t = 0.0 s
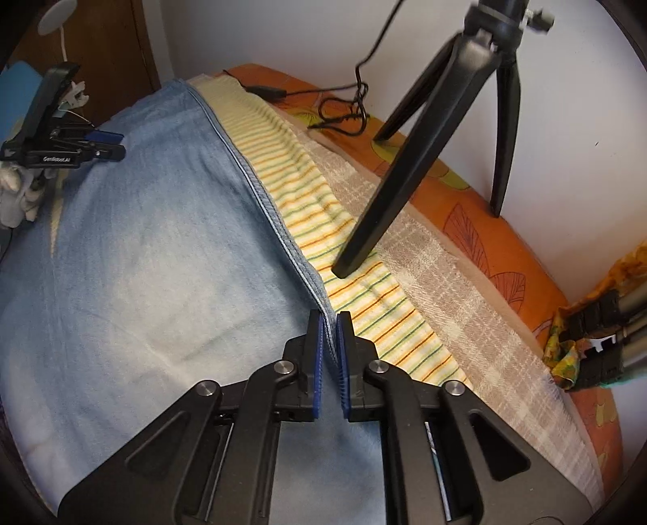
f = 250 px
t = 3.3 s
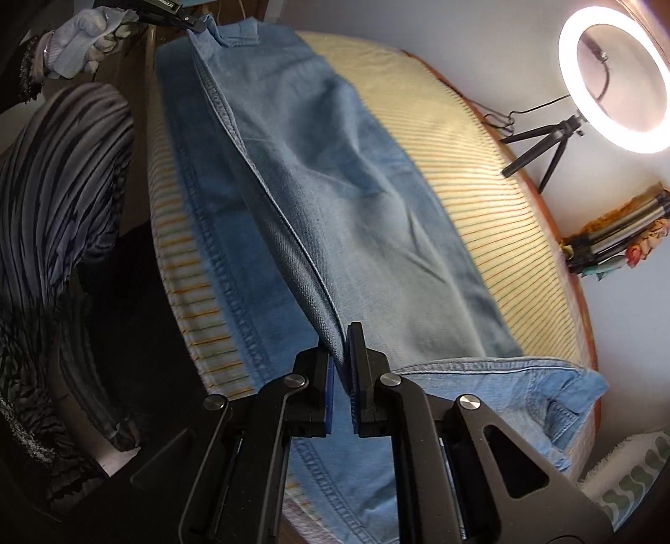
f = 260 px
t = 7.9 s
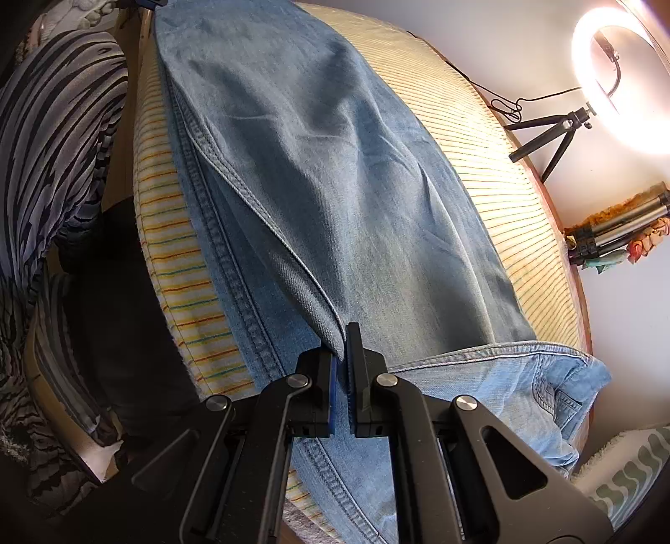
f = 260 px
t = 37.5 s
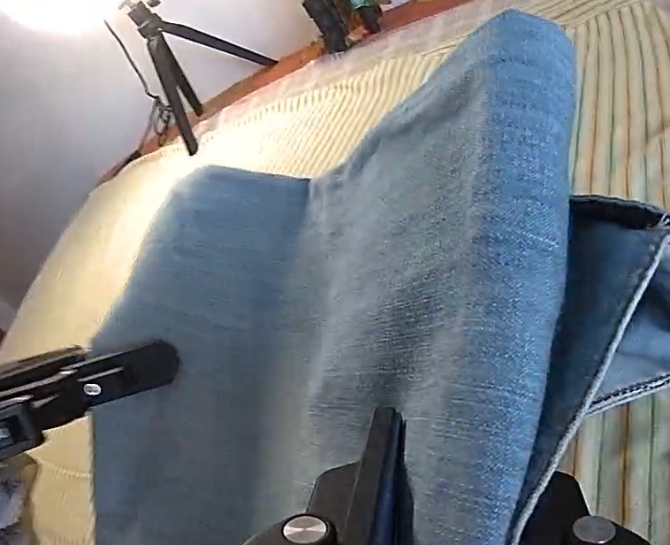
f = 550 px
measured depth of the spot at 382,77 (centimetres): 43.7
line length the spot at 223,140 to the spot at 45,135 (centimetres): 57.8
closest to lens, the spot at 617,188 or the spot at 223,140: spot at 617,188
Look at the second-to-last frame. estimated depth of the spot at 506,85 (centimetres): 37.4
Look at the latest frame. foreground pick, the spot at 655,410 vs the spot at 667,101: spot at 655,410
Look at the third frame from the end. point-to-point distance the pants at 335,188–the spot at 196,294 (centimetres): 13.8
